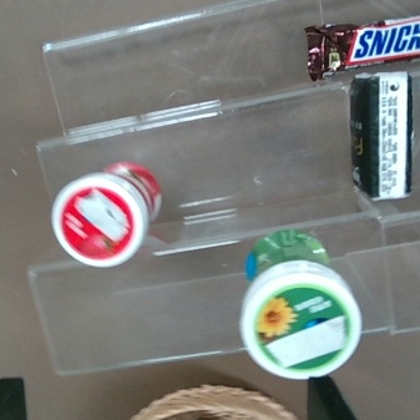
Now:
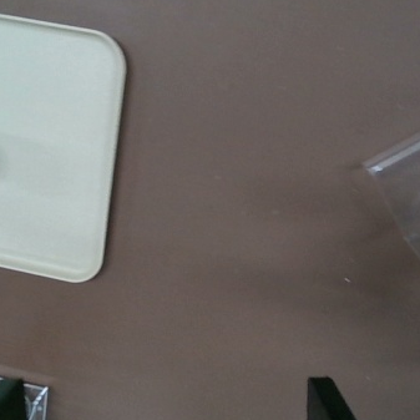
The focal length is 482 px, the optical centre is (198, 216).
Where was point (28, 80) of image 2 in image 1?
out of view
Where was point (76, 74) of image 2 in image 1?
out of view
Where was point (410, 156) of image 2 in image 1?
[102, 53]
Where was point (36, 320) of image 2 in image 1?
out of view
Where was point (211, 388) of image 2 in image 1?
out of view
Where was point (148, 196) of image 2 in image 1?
out of view
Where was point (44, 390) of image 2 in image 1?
out of view
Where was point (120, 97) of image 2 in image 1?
out of view
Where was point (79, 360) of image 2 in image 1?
out of view
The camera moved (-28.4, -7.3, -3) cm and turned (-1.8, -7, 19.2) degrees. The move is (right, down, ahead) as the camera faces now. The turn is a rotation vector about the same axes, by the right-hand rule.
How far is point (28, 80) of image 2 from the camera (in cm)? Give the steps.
Match in image 1: out of view, so can't triangulate
Depth by eye ~ 48.3 cm
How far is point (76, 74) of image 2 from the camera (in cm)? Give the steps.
Match in image 1: out of view, so can't triangulate
Depth by eye ~ 47.5 cm
